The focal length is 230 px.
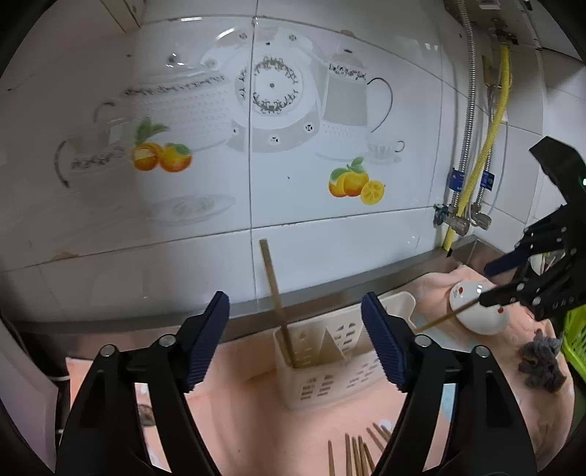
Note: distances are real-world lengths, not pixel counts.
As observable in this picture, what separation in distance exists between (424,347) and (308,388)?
0.197m

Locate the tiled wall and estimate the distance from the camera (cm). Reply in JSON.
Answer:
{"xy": [329, 234], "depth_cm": 31.2}

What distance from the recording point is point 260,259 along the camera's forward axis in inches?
11.26

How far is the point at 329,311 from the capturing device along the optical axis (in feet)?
1.116

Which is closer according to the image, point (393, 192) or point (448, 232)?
point (393, 192)

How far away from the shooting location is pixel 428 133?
0.303 m

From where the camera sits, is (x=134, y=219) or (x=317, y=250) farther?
(x=317, y=250)

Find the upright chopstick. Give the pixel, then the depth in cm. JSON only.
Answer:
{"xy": [277, 304], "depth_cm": 30.6}

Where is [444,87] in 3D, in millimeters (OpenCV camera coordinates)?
(270, -270, 273)

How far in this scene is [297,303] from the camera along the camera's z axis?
31.1 centimetres

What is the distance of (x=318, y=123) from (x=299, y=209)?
0.107 meters

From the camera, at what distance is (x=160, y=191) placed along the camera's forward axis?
20.1 cm

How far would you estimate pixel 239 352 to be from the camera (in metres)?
0.283

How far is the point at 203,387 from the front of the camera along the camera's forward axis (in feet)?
0.828

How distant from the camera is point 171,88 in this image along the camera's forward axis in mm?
158

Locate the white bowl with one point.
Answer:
[476,307]

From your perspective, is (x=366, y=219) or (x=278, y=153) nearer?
(x=278, y=153)

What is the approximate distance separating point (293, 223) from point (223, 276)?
0.113 m

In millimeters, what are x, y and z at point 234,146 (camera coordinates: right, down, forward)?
(-62, -93, 212)

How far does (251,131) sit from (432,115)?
0.305m
